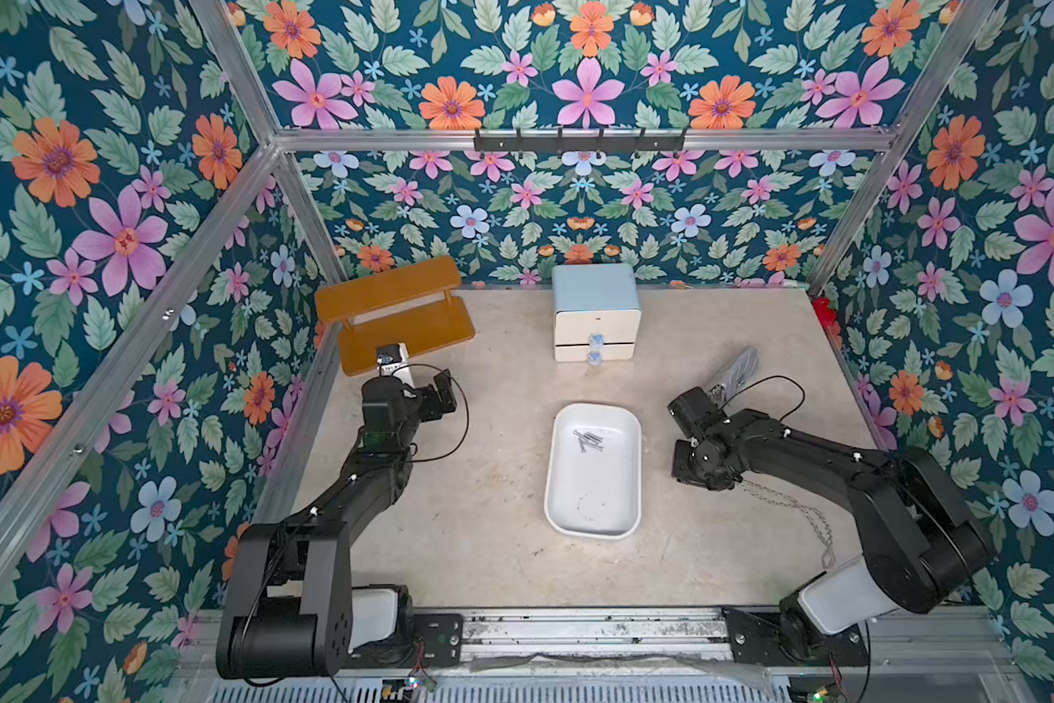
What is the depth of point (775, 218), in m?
1.11
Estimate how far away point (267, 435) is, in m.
0.98
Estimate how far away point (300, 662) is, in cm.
41.5
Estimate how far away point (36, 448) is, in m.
0.54
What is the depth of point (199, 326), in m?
0.80
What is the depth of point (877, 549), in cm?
47.2
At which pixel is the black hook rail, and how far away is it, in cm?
(519, 142), 93.3 cm
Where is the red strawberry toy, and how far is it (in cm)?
(826, 315), 118.2 cm
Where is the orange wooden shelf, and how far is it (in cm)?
(448, 322), 116.1 cm
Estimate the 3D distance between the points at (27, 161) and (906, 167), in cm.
132.5
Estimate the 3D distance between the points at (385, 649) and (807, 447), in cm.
62.2
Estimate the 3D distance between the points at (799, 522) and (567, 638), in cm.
44.8
